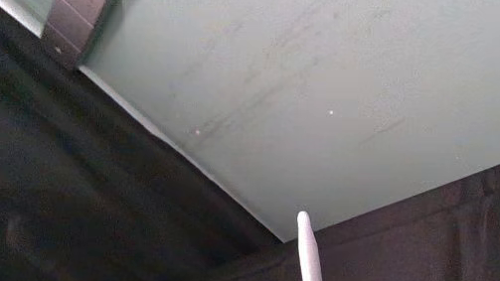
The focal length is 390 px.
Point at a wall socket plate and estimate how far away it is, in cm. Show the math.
Location: (81, 7)
Edges: (53, 1), (103, 22)
Apparent size = sqrt((103 - 53)^2 + (22 - 1)^2) = 54 px
Physical size ≈ 10.2 cm
Distance = focal length * physical size / apparent size = 390 * 10.2 / 54 = 73.7 cm
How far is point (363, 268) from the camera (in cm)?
43.4
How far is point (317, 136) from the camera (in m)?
0.84
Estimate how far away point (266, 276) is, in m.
0.57
